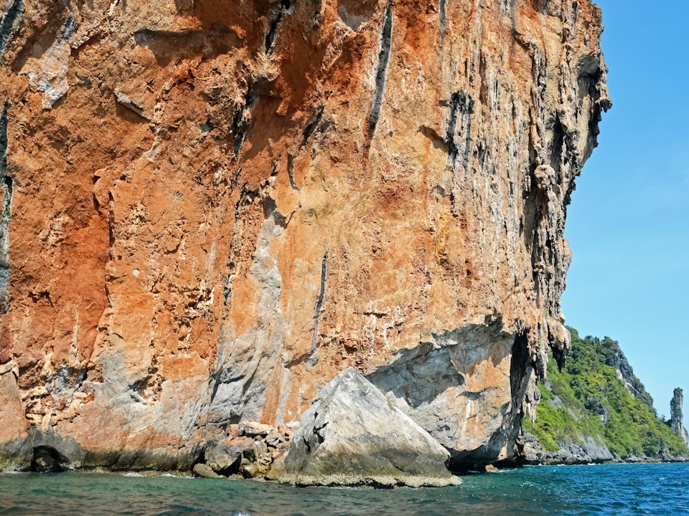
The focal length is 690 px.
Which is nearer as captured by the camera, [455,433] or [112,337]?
[112,337]

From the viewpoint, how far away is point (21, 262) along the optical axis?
14.3 metres

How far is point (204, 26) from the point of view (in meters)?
17.0

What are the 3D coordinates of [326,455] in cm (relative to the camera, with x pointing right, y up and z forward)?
(-40, -435, 1516)

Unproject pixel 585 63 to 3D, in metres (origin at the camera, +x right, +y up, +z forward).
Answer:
(10.90, 8.82, 30.97)

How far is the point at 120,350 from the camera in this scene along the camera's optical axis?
15238 millimetres

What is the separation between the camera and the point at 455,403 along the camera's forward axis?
21208 millimetres

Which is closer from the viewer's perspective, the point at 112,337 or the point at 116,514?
the point at 116,514

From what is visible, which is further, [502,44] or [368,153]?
[502,44]

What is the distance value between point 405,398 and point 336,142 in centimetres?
781

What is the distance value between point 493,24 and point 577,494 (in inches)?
614

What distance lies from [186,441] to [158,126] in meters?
7.42

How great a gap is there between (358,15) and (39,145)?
10194 mm

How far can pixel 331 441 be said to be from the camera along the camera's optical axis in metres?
15.2

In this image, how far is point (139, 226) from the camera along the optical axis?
15891 millimetres

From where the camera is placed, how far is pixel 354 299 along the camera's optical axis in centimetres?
1997

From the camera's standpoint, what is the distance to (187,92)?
16.8 m

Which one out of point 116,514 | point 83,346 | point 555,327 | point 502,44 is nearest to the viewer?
point 116,514

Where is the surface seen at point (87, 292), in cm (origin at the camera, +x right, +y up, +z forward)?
(-570, -77, 1536)

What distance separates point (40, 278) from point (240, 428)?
6.11 metres

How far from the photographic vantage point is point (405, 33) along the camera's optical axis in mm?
21376

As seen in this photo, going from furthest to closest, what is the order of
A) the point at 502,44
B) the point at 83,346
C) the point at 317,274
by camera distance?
the point at 502,44
the point at 317,274
the point at 83,346

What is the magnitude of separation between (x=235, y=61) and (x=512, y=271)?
12032 millimetres
